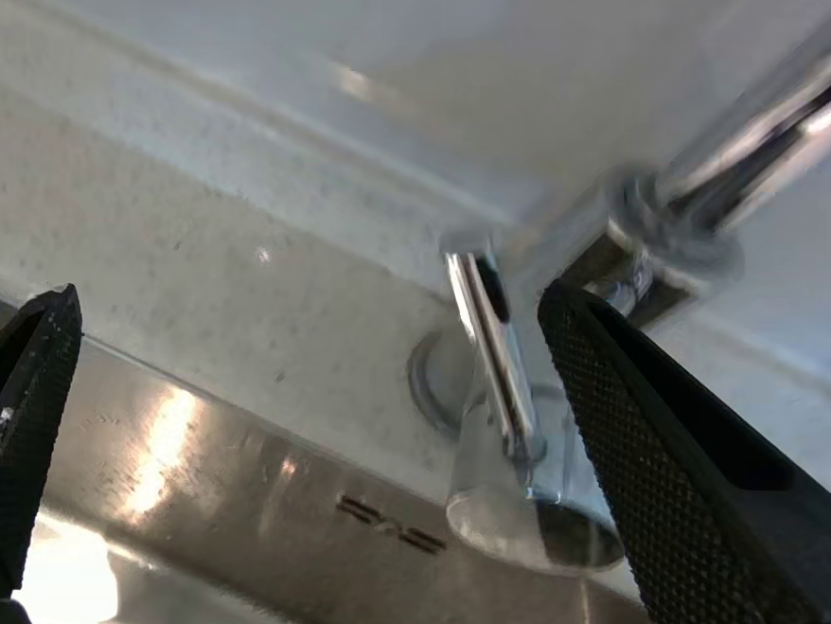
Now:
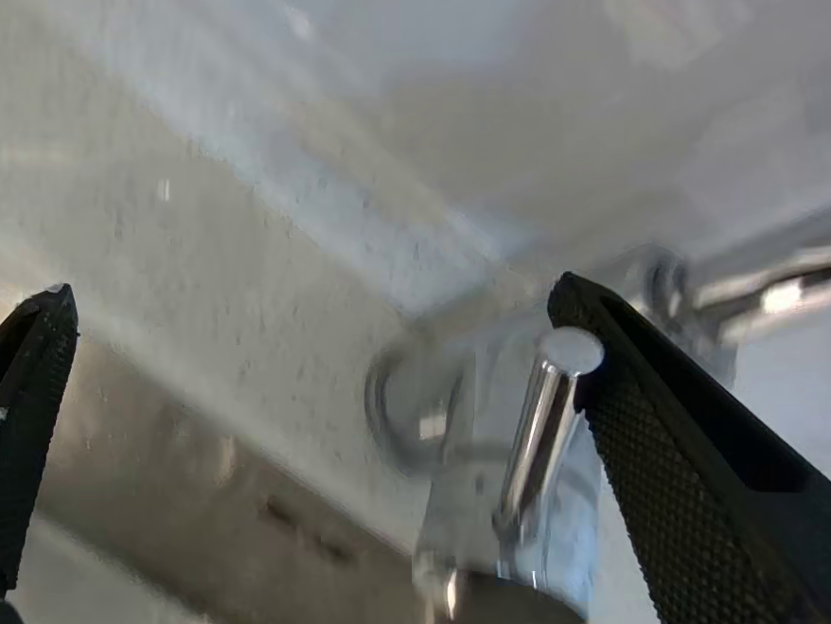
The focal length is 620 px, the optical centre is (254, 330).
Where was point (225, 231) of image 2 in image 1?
[248, 254]
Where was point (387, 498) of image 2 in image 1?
[446, 473]
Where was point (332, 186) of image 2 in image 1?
[336, 192]
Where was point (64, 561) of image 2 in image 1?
[187, 596]
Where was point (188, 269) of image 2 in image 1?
[218, 292]
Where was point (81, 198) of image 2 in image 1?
[116, 250]
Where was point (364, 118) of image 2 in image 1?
[345, 125]
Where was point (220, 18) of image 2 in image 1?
[202, 75]
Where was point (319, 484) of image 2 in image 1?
[374, 468]
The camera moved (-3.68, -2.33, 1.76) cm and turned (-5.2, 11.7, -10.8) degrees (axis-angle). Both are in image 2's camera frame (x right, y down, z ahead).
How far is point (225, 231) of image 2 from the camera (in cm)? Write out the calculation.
Same point in image 1: (248, 254)
Lens distortion: small
With the camera's turn undone = (248, 254) rotated by (5.2, -11.7, 10.8) degrees = (139, 182)
Shift in x = 139 − 225 = -86 px
Pixels from centre = 139 − 254 = -115 px
Depth = (focal length × move right − pixels from centre × move ahead) / shift = (620 × (-3.68) − (-115) × 1.76) / (-86) = (-2281.6 − (-202.4)) / (-86) = -2079.2 / (-86) = 24.2 cm
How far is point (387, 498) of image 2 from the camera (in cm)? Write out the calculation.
Same point in image 1: (446, 473)
Lens distortion: small
With the camera's turn undone = (446, 473) rotated by (5.2, -11.7, 10.8) degrees = (289, 431)
Shift in x = 289 − 387 = -98 px
Pixels from centre = 289 − 254 = 35 px
Depth = (focal length × move right − pixels from centre × move ahead) / shift = (620 × (-3.68) − 35 × 1.76) / (-98) = (-2281.6 − 61.6) / (-98) = -2343.2 / (-98) = 23.9 cm
